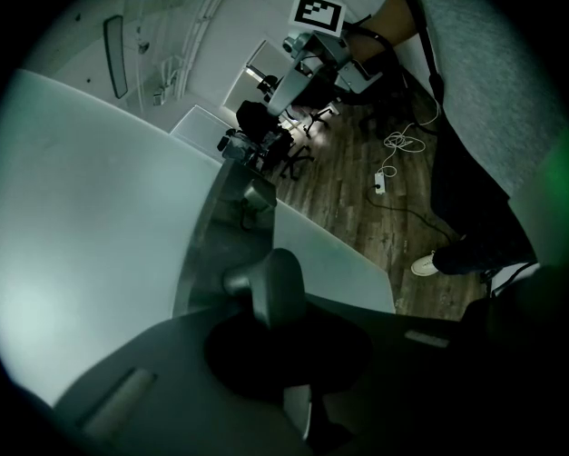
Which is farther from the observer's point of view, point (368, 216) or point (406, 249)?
point (368, 216)

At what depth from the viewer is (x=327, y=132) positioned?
1.799 meters

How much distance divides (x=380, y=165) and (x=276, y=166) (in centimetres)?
195.5

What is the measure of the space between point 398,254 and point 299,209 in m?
1.147

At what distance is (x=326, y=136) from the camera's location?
5.812ft

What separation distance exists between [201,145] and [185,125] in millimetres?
618

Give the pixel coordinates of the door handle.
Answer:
(267,286)

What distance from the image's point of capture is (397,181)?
0.889 metres

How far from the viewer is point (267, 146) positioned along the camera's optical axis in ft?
6.080

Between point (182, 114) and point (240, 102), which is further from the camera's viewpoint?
point (240, 102)

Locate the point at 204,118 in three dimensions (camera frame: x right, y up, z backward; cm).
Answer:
(-187.5, 257.0, -240.5)

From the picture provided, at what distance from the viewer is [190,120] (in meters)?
2.203

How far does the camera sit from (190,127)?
2.230 metres

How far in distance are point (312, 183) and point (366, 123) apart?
105.0 cm

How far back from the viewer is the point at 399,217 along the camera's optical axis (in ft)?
2.672

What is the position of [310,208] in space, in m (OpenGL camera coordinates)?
(0.296, 0.220, -1.506)

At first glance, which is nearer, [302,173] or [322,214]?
[322,214]

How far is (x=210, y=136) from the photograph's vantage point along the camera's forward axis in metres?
2.539
